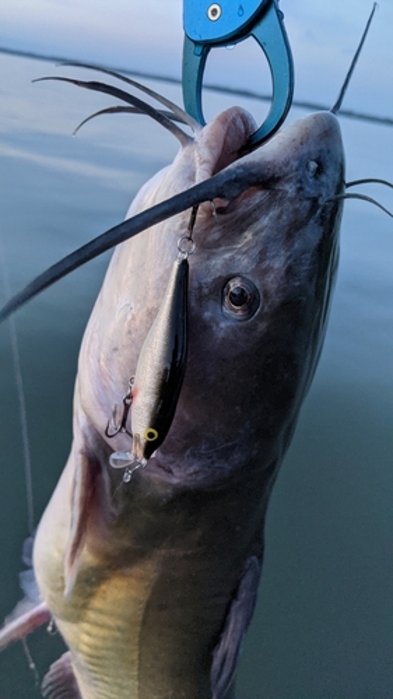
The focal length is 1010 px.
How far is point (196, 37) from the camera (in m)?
0.342
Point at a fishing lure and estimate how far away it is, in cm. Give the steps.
Pixel: (158, 371)
Edges: (127, 480), (195, 209)
Apparent size = sqrt((195 - 127)**2 + (480 - 209)**2) = 279 px
Real size ~ 8.8 cm
Depth = focal length * real size / apparent size = 1010 * 8.8 / 279 = 31.9 cm
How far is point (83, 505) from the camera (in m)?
0.384
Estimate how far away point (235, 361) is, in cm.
34.8
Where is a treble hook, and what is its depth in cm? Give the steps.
Pixel: (123, 417)
Edges: (109, 438), (133, 376)
Apparent size = sqrt((133 - 109)**2 + (438 - 376)**2) = 66 px
Real size ~ 2.2 cm
Depth = focal length * real size / apparent size = 1010 * 2.2 / 66 = 33.7 cm
